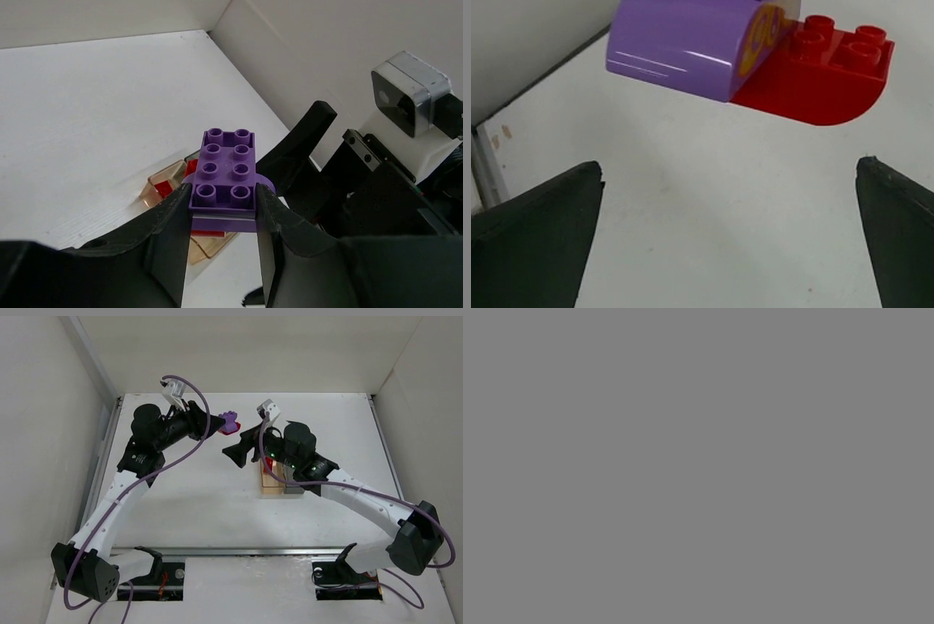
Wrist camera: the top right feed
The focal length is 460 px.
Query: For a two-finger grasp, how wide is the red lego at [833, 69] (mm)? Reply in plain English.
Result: Close to 31 mm.
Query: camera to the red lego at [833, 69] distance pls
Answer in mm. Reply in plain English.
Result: About 119 mm.
